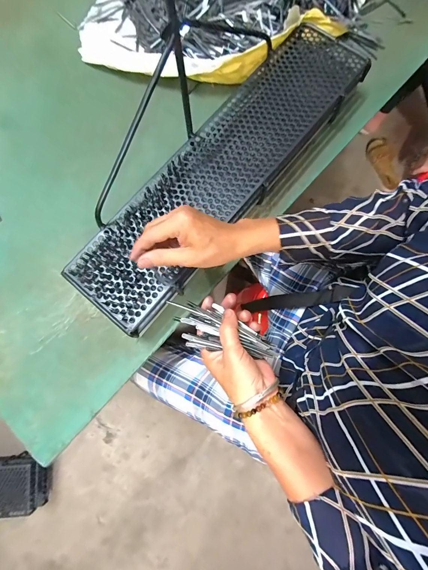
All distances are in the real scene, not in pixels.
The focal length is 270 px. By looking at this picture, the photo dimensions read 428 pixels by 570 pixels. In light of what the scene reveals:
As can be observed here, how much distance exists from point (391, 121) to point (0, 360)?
168.2cm

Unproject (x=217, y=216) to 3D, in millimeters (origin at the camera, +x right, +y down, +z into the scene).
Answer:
(5, -105, 418)

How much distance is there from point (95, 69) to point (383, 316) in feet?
2.271

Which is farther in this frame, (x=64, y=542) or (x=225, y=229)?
(x=64, y=542)

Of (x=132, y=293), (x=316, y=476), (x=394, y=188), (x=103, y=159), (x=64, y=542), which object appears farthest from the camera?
(x=394, y=188)

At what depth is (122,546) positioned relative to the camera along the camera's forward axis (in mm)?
926

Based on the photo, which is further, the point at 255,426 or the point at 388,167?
the point at 388,167

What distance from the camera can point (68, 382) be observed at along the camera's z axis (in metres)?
0.429

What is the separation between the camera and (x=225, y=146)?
0.446m

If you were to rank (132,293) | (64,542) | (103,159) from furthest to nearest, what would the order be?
(64,542) > (103,159) > (132,293)

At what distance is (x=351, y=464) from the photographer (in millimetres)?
217

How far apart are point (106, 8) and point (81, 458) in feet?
4.154

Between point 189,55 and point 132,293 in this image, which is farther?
point 189,55

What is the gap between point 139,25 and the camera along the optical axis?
0.546 m

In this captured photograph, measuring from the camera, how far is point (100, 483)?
3.079 feet

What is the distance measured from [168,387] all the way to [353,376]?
0.357 meters

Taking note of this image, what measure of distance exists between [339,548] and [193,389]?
0.290 m

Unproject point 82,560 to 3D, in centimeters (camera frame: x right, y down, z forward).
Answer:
(-43.7, 91.3, 90.1)

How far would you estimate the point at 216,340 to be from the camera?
0.327 metres

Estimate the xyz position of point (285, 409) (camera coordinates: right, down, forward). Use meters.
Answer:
(0.080, 0.139, 0.303)

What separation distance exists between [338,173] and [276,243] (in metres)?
1.214

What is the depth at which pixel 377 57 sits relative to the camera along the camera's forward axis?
22.01 inches

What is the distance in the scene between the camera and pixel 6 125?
0.534 metres
